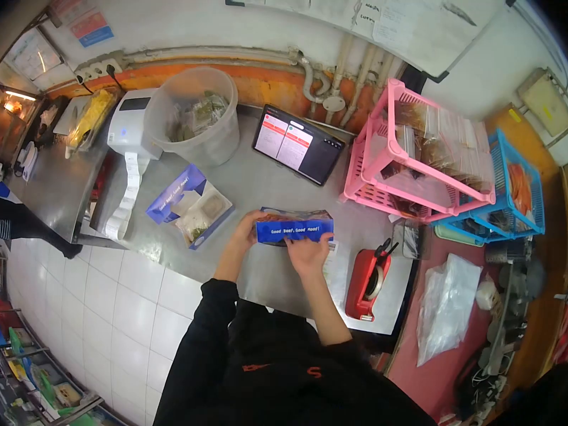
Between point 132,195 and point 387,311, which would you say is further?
point 132,195

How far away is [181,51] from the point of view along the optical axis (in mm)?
453

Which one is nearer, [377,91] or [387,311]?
[377,91]

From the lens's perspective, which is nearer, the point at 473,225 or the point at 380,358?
the point at 473,225

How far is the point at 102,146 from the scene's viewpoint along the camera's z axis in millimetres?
604

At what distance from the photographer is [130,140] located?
1.802ft

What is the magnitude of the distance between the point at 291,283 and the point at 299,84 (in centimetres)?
57.6

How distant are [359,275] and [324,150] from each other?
35.8 centimetres

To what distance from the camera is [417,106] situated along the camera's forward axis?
0.367 m

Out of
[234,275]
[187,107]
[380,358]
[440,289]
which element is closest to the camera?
[234,275]

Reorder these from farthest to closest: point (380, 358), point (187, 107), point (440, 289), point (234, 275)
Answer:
point (380, 358), point (187, 107), point (440, 289), point (234, 275)

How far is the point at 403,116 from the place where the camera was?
1.237 feet

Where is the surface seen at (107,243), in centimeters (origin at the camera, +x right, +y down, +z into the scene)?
(-78.3, 13.0, 72.8)

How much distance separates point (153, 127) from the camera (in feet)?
1.709

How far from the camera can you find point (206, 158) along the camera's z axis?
0.622 metres

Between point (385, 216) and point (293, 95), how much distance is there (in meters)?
0.473

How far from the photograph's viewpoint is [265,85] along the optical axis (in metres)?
0.576

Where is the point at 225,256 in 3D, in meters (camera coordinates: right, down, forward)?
(-0.124, 0.094, 0.452)

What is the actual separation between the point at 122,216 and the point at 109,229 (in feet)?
0.213

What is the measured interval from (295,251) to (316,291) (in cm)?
10.7

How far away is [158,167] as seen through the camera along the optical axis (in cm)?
67.0

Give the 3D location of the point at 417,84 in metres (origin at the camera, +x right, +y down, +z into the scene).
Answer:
(0.326, -0.311, 0.387)

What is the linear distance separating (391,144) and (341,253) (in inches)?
14.85
